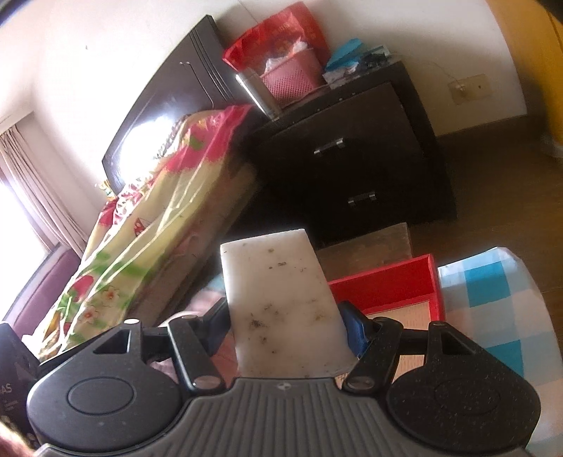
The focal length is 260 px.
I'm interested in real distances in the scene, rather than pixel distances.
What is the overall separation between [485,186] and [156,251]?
0.98 metres

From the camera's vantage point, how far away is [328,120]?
1.999ft

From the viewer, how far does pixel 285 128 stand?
2.222 ft

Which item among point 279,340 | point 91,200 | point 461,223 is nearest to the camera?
point 279,340

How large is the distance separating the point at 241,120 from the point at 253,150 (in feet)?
0.38

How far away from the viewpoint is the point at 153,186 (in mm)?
772

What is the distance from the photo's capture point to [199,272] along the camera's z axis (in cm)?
61.6

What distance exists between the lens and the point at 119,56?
101.0 centimetres

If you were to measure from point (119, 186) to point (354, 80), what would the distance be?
1912 mm

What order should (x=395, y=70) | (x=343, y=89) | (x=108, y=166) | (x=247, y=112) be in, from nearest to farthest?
(x=395, y=70)
(x=343, y=89)
(x=247, y=112)
(x=108, y=166)

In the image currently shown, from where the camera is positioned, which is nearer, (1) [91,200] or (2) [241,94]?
(2) [241,94]

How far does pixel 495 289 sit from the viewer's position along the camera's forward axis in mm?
228

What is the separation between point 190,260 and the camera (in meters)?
0.60

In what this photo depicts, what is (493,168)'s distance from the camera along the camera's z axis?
0.68 meters

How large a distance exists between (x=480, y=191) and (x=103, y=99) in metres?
2.15

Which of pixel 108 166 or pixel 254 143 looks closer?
pixel 254 143

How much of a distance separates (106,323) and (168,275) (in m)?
0.18

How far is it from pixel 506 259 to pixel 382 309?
18.1cm

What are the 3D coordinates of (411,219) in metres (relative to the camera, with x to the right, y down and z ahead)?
(0.391, -0.075, 0.733)

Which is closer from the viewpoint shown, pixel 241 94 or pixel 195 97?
pixel 241 94

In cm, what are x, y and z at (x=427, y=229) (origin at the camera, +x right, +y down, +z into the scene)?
(43.9, -4.5, 71.5)

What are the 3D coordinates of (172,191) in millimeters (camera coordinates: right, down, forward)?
(-349, -166, 765)

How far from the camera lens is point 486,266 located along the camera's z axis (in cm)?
25.5
